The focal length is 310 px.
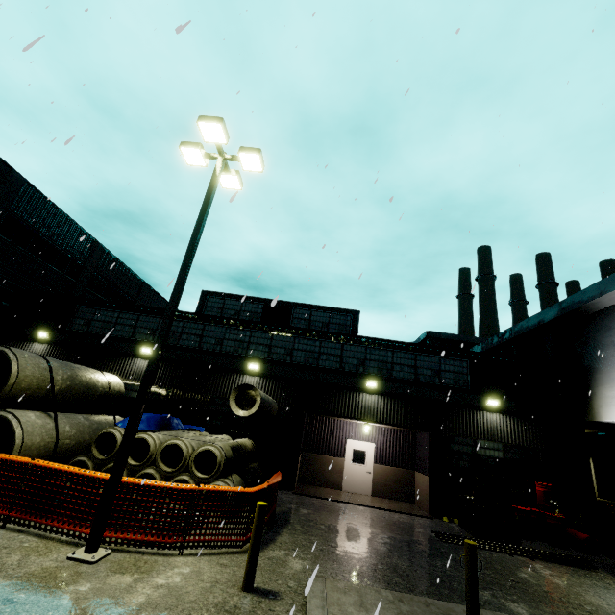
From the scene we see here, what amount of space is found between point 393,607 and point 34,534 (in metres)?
7.08

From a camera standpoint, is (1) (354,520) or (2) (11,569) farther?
(1) (354,520)

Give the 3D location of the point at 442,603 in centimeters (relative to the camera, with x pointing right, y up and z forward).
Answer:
(254, -558, 579)

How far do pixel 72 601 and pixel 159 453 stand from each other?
17.2 ft

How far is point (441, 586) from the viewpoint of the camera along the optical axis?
22.5ft

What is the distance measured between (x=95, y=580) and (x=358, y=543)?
658 centimetres

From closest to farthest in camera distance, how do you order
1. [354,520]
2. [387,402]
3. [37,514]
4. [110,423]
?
[37,514] < [354,520] < [110,423] < [387,402]

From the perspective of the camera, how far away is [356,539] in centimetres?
905

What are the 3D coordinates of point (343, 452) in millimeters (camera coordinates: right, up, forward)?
(1924, -7723, 16422)

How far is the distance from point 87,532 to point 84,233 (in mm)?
26648

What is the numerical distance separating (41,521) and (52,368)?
231 inches

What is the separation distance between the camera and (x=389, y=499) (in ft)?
51.1

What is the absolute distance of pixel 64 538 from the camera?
6.23 metres

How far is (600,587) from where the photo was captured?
27.5 ft

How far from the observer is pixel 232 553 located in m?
6.77

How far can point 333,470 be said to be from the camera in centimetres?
1612

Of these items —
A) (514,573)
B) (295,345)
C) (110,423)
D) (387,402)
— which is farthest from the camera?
(295,345)

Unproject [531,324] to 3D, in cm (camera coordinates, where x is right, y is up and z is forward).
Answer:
(1305, -98, 1789)

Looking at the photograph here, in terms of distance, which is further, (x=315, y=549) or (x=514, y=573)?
(x=514, y=573)

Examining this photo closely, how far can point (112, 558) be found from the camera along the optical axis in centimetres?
576

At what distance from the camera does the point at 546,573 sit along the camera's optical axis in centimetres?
883

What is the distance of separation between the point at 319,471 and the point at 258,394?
27.0 ft

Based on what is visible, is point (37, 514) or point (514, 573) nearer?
point (37, 514)
